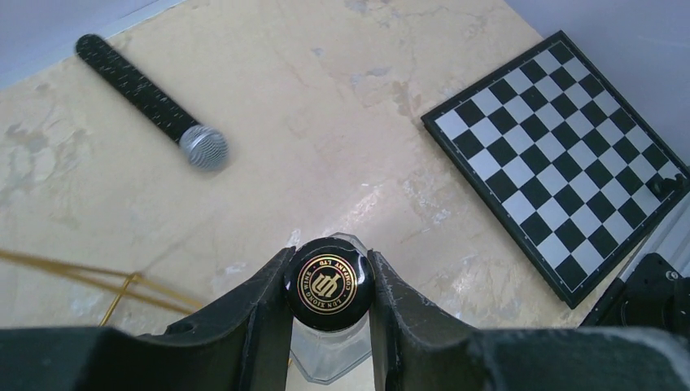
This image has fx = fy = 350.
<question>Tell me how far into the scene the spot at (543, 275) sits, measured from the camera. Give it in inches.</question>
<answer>17.7in</answer>
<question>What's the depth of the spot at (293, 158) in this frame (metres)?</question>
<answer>0.458m</answer>
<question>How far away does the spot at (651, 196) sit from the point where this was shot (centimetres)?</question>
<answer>50.5cm</answer>
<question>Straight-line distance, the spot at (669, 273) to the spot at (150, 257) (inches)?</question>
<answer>26.7in</answer>
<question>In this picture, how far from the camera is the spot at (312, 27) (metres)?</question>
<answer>0.523m</answer>
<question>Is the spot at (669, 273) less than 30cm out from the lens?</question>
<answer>No</answer>
